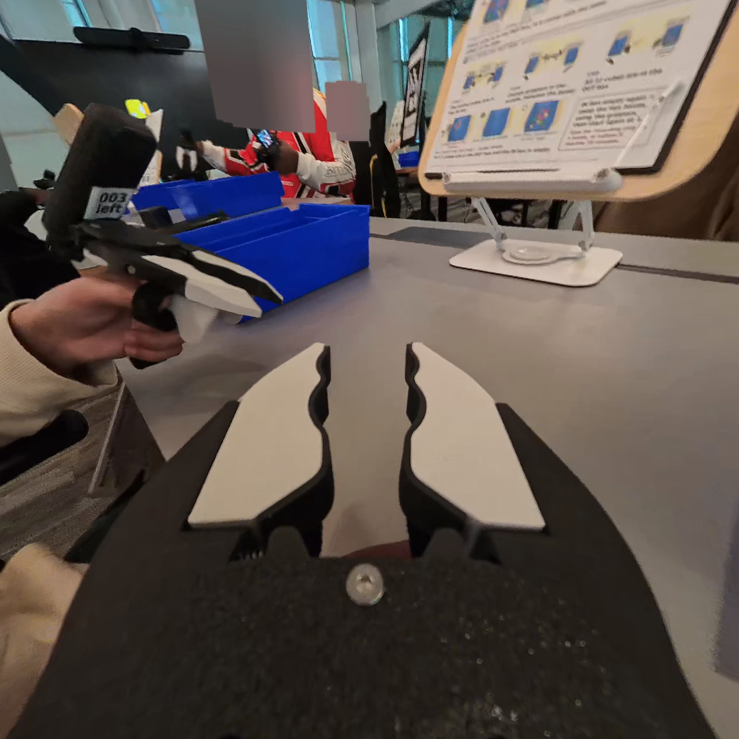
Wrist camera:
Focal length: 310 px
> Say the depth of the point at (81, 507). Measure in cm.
110.7 cm
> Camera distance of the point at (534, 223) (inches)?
111.3 in
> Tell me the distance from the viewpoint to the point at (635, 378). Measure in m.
0.263 m
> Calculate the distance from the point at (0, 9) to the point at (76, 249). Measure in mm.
5445 mm
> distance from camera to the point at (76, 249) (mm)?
252 mm
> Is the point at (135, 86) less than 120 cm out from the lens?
no
